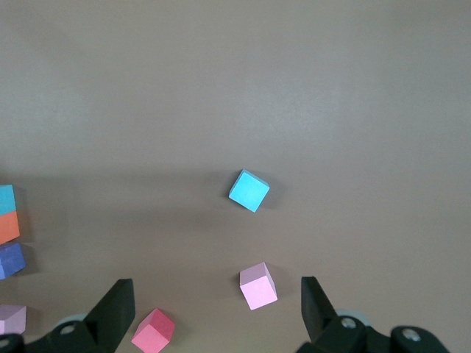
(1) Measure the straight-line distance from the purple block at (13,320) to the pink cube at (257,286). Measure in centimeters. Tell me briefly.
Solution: 54.1 cm or so.
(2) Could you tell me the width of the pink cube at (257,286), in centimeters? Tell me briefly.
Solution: Maybe 6.6 cm.
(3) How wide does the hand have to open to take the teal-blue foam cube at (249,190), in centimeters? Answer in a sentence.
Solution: It's about 6.3 cm across.
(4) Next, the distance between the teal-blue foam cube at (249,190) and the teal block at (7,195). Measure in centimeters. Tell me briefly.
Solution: Roughly 51.6 cm.
